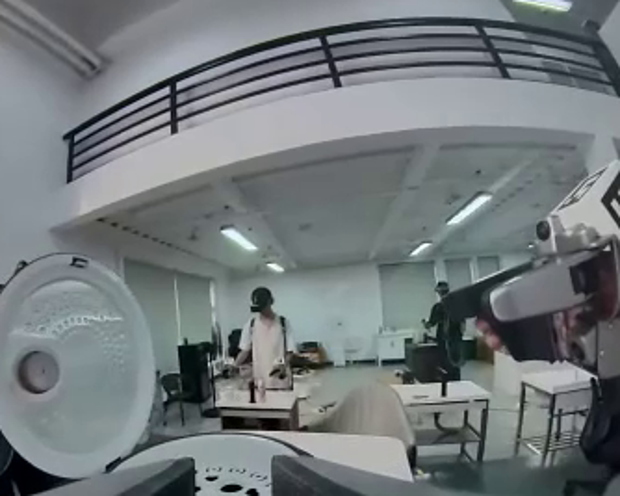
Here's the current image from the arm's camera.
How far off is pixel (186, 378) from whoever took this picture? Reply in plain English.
3.86 m or so.
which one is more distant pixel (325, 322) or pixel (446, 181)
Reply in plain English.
The farther one is pixel (325, 322).
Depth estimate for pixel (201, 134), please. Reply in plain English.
Close to 2.26 m.
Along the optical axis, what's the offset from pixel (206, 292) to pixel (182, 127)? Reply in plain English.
Something like -2.52 m.
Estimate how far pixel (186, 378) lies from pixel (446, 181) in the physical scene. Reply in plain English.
Best guess: 4.56 m.
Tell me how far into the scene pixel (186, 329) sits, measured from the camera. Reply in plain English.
Approximately 4.47 m.
